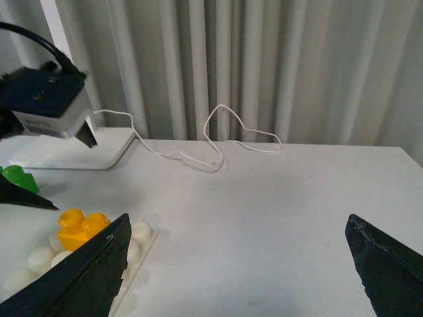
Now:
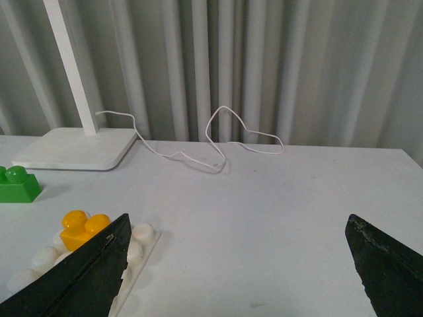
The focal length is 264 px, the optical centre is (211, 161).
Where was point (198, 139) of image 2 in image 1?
[196, 138]
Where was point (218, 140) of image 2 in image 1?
[216, 138]
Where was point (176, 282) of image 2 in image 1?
[173, 281]
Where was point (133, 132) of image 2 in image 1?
[131, 131]
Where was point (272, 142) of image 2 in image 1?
[270, 141]
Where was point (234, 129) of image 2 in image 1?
[233, 128]
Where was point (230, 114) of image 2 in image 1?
[229, 113]
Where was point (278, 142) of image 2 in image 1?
[276, 141]
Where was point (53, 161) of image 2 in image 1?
[50, 160]
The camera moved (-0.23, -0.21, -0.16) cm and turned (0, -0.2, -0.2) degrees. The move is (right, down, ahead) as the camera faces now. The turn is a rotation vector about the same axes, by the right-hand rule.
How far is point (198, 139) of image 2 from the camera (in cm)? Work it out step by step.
In image 1: (196, 138)
Lens distortion: small
With the camera's turn undone = (196, 138) rotated by (0, 0.2, 0.2) degrees = (197, 138)
Disparity in x = 197 - 198 = -1 px, too small to triangulate
Depth by eye: about 62.4 cm
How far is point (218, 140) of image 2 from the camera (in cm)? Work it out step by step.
In image 1: (216, 138)
Lens distortion: small
With the camera's turn undone = (216, 138) rotated by (0, 0.2, 0.2) degrees = (217, 138)
Disparity in y = 138 - 140 = -2 px, too small to triangulate
Depth by eye: about 59.8 cm
